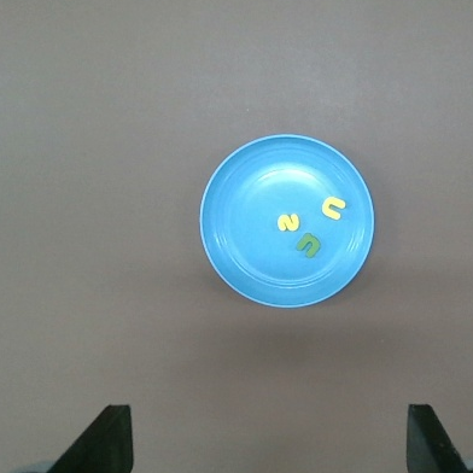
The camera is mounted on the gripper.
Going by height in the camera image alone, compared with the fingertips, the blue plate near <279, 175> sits higher.
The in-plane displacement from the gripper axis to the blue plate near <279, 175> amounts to 0.6 in to the left and 4.0 in up.
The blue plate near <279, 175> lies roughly 15.8 in from the fingertips.
